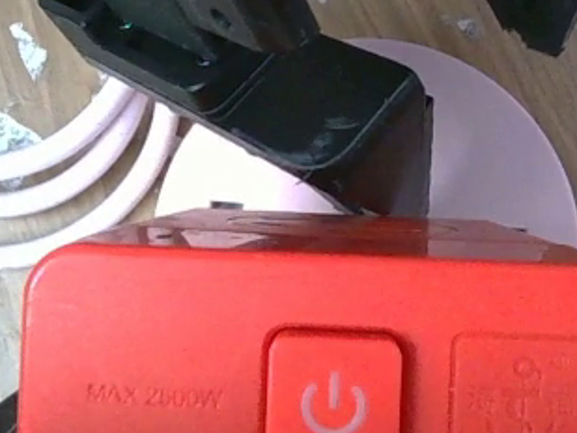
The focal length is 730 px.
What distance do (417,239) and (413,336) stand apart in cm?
1.8

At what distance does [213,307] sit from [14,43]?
0.562 feet

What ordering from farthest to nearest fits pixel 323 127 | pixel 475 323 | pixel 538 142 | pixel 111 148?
1. pixel 111 148
2. pixel 538 142
3. pixel 323 127
4. pixel 475 323

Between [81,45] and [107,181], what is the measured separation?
0.297ft

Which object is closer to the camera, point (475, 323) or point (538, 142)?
point (475, 323)

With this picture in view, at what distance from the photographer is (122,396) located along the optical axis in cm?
6.8

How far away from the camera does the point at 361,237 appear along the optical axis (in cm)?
8.1

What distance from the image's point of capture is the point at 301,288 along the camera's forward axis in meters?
0.066

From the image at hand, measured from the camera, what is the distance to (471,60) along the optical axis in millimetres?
199

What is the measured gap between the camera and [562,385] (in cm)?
6.5

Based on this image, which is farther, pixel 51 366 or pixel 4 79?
pixel 4 79

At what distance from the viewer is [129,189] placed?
201mm

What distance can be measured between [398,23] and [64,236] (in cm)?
11.0

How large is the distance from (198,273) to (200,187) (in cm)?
10.8

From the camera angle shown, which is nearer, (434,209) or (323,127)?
(323,127)

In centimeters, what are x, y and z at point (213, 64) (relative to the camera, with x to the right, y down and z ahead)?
(-1.0, -2.1, 10.1)

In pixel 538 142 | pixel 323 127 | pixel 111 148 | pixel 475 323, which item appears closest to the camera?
pixel 475 323

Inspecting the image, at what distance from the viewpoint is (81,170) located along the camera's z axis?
203mm

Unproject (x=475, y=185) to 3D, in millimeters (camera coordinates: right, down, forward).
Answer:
(44, -7, 171)

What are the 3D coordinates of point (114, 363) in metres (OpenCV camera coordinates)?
(-0.016, 0.013, 0.068)

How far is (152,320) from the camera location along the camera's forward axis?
6.7 cm

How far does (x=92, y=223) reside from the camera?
20.1 centimetres

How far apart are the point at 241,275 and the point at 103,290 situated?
13mm
